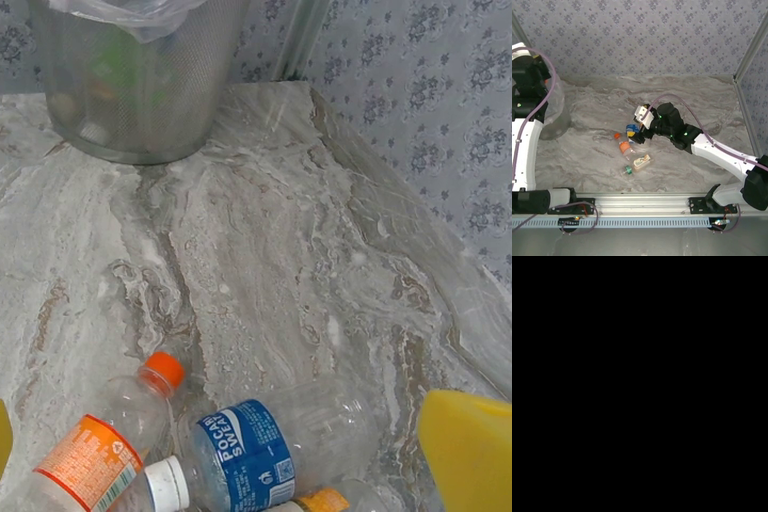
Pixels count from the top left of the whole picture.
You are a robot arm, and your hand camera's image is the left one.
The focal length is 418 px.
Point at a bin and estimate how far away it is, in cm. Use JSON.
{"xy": [140, 75], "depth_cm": 40.3}
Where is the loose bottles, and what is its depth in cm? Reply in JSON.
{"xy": [257, 442], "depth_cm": 26.4}
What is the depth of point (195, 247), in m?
0.44
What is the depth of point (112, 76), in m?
0.40
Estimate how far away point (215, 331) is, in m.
0.38
